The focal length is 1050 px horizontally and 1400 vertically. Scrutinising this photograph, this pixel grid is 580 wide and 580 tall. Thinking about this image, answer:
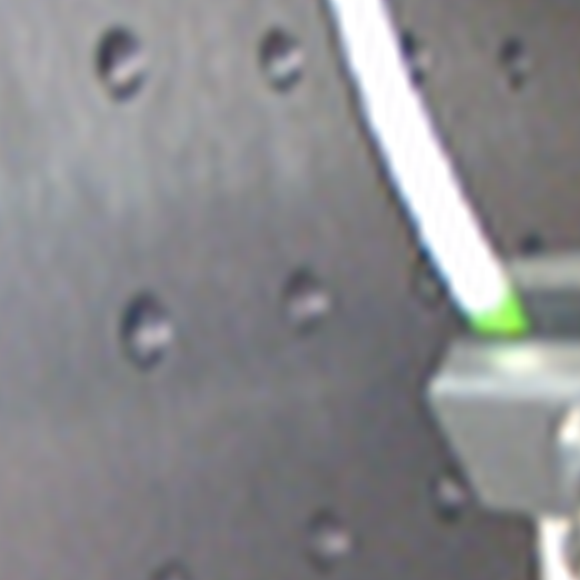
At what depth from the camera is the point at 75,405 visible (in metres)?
0.120

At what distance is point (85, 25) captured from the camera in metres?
0.123

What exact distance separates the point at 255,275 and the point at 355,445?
0.024m

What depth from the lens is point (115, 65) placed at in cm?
13.2

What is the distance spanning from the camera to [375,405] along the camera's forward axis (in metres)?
0.149

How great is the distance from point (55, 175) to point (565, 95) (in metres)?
0.099

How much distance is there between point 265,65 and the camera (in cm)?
14.8

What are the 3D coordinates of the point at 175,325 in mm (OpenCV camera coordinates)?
(-14, 3, 129)

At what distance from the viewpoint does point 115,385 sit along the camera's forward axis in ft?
0.403

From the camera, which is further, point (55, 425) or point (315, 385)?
point (315, 385)

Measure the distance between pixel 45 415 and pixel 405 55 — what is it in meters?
0.075

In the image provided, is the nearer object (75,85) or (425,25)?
(75,85)

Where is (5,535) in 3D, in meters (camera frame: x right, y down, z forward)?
(-0.032, 0.020, 0.113)

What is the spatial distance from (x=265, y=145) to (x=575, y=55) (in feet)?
0.239

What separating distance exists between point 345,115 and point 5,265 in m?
0.054

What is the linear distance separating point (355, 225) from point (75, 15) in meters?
0.047

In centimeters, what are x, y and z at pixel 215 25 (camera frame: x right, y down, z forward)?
(-1.0, -2.6, 13.5)

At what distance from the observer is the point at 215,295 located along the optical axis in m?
0.133

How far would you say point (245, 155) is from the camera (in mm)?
137

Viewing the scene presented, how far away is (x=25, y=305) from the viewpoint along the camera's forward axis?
0.116 m
